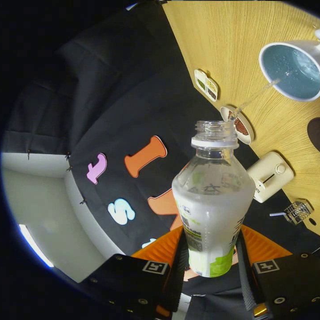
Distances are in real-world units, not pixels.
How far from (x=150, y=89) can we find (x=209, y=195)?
41.66 inches

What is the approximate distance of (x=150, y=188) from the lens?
2.784 ft

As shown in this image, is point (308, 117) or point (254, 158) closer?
point (308, 117)

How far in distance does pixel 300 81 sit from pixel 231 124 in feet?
0.430

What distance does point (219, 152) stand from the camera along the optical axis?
8.5 centimetres

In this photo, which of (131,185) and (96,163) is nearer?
(131,185)

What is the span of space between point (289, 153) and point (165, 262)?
42.2 centimetres

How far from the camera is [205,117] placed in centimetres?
74.7

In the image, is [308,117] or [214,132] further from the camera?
[308,117]

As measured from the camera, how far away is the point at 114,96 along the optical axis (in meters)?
1.088

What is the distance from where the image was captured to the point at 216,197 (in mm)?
76

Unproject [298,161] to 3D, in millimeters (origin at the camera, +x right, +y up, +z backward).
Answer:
(364, -2, -259)

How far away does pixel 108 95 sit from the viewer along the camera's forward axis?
1.114 metres

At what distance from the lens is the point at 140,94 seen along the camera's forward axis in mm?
974

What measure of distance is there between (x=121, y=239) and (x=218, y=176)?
1179 mm

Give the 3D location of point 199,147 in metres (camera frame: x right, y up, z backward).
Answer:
(0.025, 0.009, -0.090)

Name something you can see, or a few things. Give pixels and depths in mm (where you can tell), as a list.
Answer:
- clear plastic bottle (211,195)
- knob (280,168): 307 mm
- white cup (302,68)
- thin clear stream (255,95)

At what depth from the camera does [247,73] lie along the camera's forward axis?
24.1 cm
